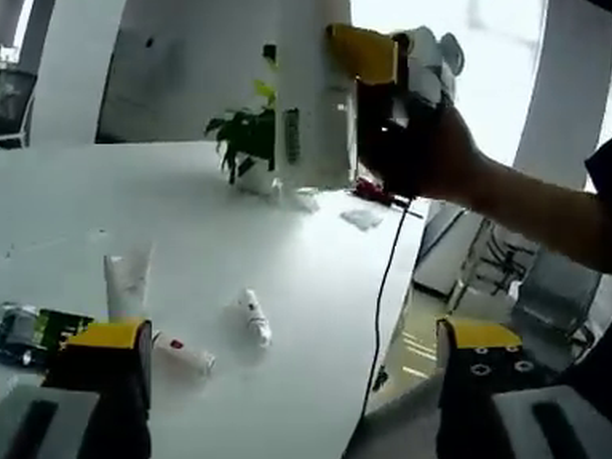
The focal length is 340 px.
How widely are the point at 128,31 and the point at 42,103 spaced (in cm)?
155.8

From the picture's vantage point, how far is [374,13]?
218.1cm

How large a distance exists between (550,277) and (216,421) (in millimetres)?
1735

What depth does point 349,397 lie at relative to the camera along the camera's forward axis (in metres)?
0.444

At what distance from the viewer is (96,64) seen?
2.290m

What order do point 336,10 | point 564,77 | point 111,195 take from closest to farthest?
point 336,10
point 111,195
point 564,77

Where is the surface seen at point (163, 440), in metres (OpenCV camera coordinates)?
(-0.151, 0.242, 0.296)

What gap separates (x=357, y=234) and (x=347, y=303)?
0.416 metres

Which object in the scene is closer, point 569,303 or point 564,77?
point 569,303

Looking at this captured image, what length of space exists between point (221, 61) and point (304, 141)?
2964mm

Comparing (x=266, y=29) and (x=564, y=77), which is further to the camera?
(x=266, y=29)

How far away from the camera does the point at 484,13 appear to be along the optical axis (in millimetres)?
1847

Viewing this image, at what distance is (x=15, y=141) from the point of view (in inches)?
52.52

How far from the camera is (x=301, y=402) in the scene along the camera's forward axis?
0.415m

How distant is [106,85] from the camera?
3.165 m

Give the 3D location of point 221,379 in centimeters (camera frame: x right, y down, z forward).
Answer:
(-11.0, 20.6, 41.2)

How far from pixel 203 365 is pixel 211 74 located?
2.884 m

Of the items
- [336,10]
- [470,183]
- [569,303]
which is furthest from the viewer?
[569,303]

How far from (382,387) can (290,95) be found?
1654 mm

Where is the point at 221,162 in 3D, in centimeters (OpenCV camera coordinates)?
(-36.5, -28.2, 139.5)

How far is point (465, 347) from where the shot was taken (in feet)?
0.299

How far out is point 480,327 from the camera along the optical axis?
3.98 inches

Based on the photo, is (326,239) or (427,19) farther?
(427,19)
